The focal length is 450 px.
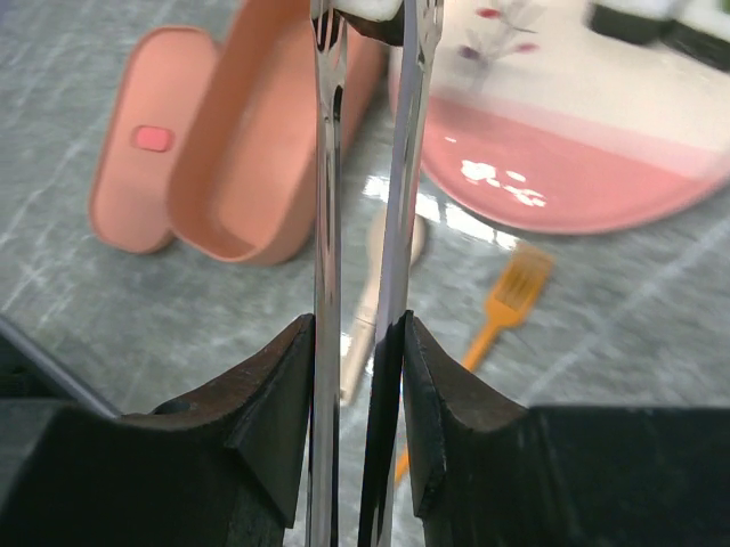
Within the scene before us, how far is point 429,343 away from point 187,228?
24.1cm

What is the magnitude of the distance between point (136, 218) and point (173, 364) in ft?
0.406

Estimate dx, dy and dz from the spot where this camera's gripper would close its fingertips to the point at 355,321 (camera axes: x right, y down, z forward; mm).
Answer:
(-7, 15, 143)

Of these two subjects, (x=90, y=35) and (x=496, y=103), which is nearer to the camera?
(x=496, y=103)

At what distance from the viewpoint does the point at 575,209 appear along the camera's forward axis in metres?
0.243

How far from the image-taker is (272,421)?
91 mm

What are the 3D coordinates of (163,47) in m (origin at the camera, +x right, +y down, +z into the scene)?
(-0.176, -0.188, 0.373)

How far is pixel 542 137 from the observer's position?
0.254 metres

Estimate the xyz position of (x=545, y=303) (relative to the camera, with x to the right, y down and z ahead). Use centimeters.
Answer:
(9.7, 1.9, 25.1)

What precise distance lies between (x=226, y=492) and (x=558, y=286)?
0.224 m

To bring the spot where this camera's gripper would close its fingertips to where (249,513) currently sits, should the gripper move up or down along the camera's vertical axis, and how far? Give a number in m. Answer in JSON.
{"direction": "down", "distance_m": 0.024}

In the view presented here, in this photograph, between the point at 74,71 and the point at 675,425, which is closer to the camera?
the point at 675,425

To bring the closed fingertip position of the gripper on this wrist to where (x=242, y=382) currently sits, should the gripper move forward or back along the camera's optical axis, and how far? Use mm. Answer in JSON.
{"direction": "back", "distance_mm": 59}

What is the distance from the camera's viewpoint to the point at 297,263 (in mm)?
314

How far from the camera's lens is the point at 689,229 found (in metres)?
0.229

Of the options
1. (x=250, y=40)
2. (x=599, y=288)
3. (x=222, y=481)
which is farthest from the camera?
(x=250, y=40)

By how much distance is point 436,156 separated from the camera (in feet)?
0.902

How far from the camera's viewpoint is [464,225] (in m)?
0.273

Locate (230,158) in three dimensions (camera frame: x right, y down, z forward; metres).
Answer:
(-0.107, -0.084, 0.335)

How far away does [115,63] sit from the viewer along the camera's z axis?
0.406m

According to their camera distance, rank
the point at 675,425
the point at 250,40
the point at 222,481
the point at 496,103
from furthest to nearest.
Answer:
the point at 250,40
the point at 496,103
the point at 222,481
the point at 675,425

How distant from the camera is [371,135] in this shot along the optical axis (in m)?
0.302

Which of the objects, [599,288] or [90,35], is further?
[90,35]

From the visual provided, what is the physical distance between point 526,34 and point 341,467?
11.39 inches

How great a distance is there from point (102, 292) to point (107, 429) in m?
0.400

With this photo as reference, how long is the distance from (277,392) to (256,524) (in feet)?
0.082

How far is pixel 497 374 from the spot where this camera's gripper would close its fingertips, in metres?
0.138
